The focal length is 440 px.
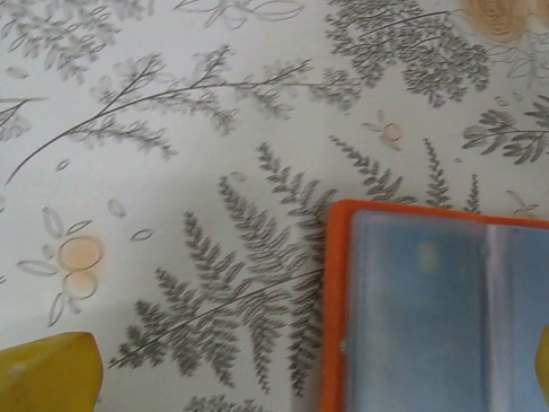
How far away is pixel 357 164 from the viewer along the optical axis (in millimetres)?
176

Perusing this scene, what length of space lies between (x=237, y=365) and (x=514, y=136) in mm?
158

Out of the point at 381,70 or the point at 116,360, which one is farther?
the point at 381,70

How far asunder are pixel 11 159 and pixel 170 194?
51 millimetres

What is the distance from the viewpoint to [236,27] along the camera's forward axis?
17.0 cm

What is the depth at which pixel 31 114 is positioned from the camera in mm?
150

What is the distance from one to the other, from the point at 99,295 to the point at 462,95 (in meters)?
0.168

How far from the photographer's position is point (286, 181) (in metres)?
0.168

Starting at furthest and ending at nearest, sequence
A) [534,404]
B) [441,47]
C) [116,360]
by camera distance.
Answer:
[441,47]
[534,404]
[116,360]

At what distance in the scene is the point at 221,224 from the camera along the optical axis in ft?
0.526

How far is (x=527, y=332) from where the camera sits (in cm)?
17.0

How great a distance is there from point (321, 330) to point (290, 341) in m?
0.013

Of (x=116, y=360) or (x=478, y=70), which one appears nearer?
(x=116, y=360)

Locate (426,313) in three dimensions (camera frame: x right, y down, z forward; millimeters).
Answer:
(57, 40, 161)

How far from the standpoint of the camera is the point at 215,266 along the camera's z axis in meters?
0.158

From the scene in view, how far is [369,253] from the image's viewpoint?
15.9cm

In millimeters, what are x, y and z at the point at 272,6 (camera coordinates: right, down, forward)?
(-1, -80, 174)

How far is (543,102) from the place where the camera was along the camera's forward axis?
20.3cm

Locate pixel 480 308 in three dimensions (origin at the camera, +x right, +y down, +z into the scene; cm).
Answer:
(8.1, 4.0, 16.7)

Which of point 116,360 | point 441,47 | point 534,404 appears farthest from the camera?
point 441,47

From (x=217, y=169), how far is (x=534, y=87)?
0.525 ft

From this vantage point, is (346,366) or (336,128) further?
(336,128)
